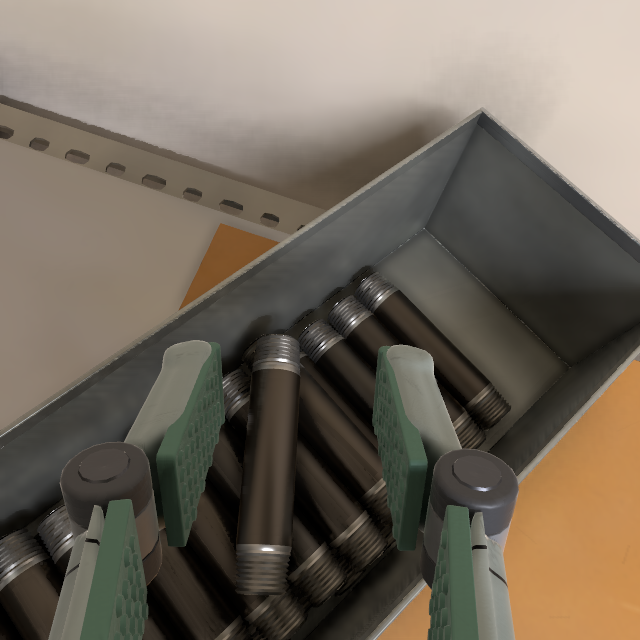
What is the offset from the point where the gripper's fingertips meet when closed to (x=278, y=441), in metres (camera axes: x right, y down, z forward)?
(-0.011, 0.025, 0.085)

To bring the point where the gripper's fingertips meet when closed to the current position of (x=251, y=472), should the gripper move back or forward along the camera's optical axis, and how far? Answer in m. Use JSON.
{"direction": "forward", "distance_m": 0.081}

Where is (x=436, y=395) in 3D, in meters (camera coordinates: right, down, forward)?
(0.026, 0.017, 0.123)

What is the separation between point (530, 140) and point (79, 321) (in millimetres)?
266

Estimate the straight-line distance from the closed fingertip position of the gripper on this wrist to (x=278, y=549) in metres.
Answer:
0.09

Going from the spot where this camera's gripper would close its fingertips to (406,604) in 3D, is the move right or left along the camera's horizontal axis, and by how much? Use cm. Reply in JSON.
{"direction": "right", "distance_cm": 3.2}

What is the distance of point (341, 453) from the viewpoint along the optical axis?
243mm

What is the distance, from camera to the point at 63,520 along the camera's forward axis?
22.0 centimetres

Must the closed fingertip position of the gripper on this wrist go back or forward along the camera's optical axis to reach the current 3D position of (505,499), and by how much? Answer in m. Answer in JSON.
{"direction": "back", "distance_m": 0.040}

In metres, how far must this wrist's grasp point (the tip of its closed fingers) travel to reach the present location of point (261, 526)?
0.09

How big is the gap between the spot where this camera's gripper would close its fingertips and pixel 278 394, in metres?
0.09

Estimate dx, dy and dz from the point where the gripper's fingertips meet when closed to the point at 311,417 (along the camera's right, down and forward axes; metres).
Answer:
(0.002, 0.020, 0.113)

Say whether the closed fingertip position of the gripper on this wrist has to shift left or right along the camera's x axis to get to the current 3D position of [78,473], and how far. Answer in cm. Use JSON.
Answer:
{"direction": "left", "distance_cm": 3.6}

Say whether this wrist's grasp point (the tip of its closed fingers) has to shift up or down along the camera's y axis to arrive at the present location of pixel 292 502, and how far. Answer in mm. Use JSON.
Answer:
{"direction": "down", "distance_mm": 48}

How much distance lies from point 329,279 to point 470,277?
96mm

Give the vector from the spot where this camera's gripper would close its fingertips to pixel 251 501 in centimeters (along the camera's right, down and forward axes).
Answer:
(-2.1, 4.6, 7.6)

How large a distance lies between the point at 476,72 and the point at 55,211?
0.25 metres

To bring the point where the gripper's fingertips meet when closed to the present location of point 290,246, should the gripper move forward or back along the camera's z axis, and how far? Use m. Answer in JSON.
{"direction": "forward", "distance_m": 0.086}

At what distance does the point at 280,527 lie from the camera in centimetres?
20.8

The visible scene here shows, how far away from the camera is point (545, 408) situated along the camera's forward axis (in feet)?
0.87
